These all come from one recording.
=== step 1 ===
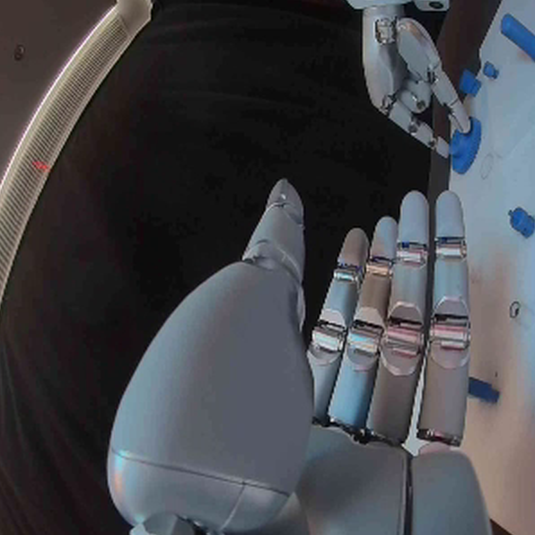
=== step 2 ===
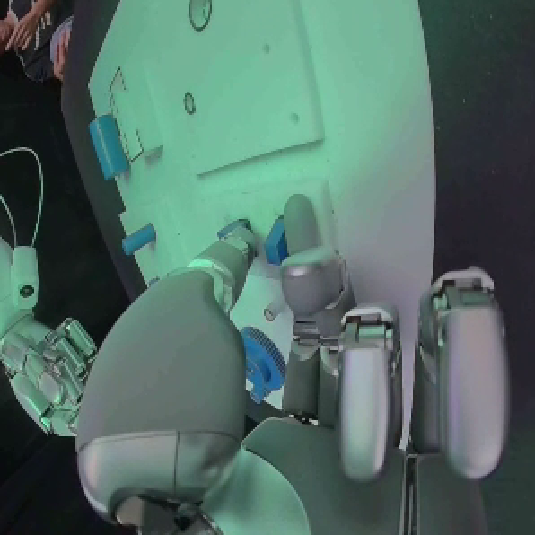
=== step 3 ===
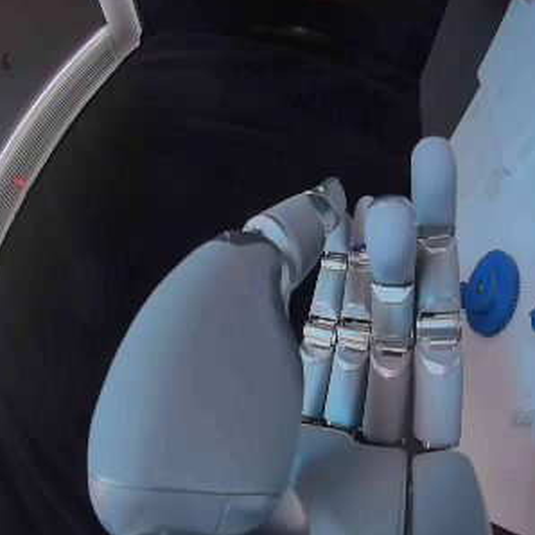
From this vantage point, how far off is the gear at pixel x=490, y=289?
146 millimetres.
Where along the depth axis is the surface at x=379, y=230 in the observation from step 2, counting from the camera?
114 millimetres.
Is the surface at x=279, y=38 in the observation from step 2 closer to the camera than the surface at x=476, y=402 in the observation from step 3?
Yes.
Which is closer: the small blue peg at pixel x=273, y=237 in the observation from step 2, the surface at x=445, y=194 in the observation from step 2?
The surface at x=445, y=194 in the observation from step 2.
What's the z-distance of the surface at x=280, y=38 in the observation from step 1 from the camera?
809 millimetres.
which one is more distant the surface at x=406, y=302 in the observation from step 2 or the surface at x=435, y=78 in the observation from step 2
The surface at x=406, y=302 in the observation from step 2.
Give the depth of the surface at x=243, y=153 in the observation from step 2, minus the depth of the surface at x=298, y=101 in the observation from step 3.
-677 millimetres.
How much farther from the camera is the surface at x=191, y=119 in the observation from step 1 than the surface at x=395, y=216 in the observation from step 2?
691 millimetres.
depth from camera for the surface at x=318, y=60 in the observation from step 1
768 millimetres.
